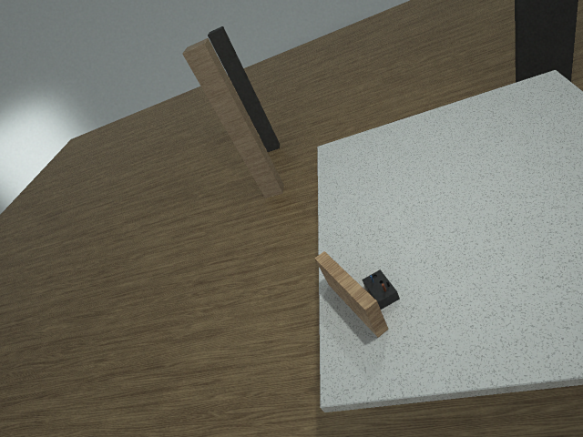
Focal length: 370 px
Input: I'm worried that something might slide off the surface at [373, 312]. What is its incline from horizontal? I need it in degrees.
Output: about 90 deg
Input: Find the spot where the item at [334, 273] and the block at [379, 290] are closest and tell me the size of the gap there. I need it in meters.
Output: about 0.02 metres
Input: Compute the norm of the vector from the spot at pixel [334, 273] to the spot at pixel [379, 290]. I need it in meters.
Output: about 0.12 metres
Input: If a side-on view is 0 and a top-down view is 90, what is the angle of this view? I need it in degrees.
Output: about 38 deg
